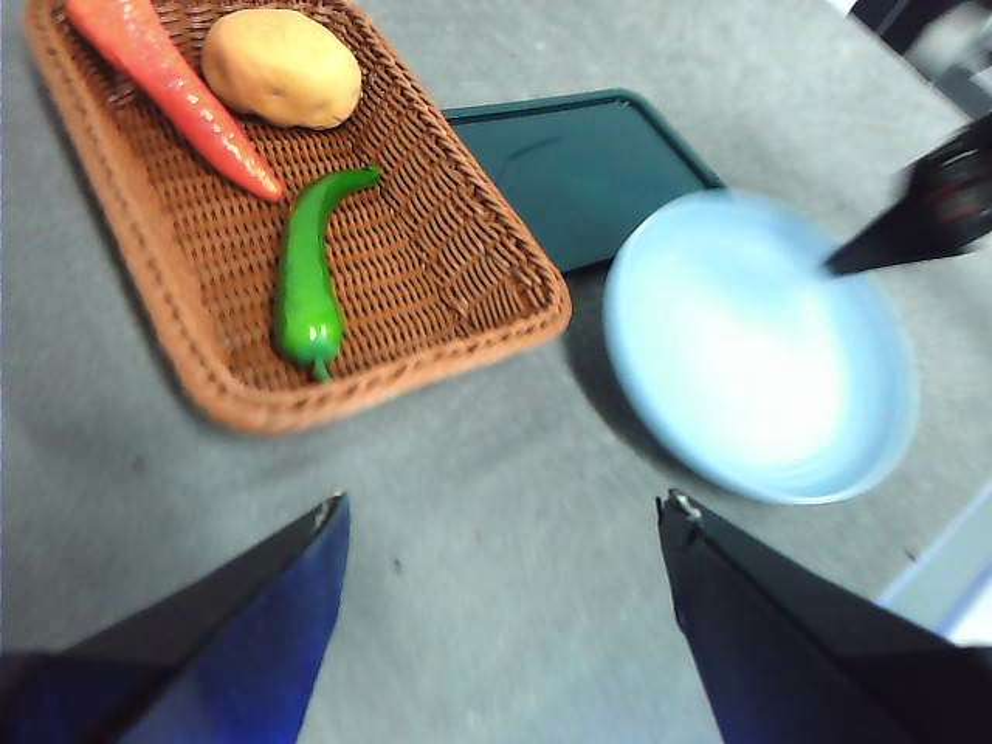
Input: Checking: how far is the brown wicker basket at (450, 287) from my camera right now? In inches, please. No need to be exact. Format: JSON
Output: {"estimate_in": 16}
Input: Could you tell me the width of the blue plate at (763, 365)? In inches, please. No need to be exact. Format: JSON
Output: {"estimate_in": 8}
Input: Depth-wise, which is further back, the blue plate at (763, 365) or the green pepper at (307, 310)? Format: JSON
Output: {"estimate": "blue plate"}
